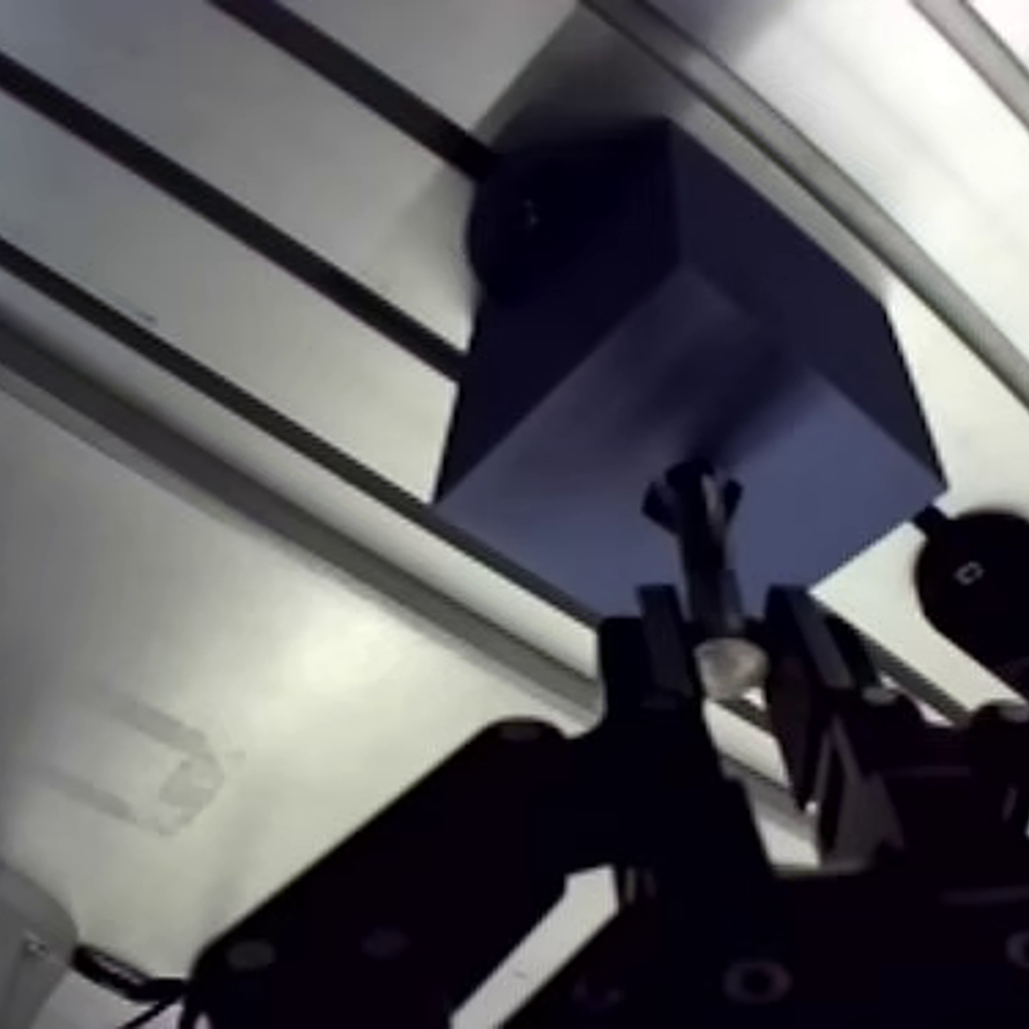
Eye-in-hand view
(1) is a 15 cm opening between the fingers wide enough for the blue block at (674, 329)?
A: No B: Yes
Solution: B: Yes
(2) The blue block at (674, 329) is the goal: which vertical direction on screen gets the bolt there?
A: up B: down
Solution: A: up
(3) which way must the bolt travel sideways to end up centred in the photo?
A: left B: right
Solution: A: left
(4) Does the blue block at (674, 329) have to move left or right to be centred horizontally in the picture?
A: right B: left
Solution: B: left
